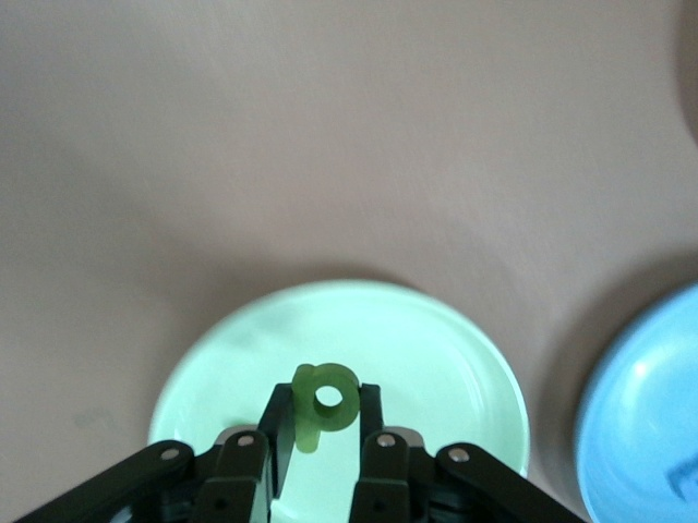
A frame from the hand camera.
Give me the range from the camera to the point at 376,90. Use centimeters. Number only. 20.5
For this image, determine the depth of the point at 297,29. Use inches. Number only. 7.7
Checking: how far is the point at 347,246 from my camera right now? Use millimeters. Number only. 221
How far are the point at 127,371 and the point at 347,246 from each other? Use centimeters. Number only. 13.5
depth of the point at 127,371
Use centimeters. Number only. 22.4
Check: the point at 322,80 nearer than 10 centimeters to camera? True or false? False.
